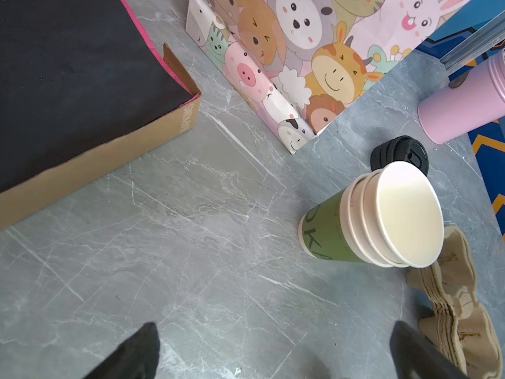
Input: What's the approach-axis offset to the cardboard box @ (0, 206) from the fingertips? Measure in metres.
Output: 0.082 metres
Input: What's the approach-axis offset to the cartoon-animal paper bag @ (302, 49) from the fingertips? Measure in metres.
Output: 0.209 metres
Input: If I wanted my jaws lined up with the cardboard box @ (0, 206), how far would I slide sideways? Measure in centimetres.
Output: 19.0 centimetres to the left
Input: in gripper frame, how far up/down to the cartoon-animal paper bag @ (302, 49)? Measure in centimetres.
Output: 10.6 centimetres up
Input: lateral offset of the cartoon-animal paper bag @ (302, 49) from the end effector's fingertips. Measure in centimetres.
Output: 2.5 centimetres to the right
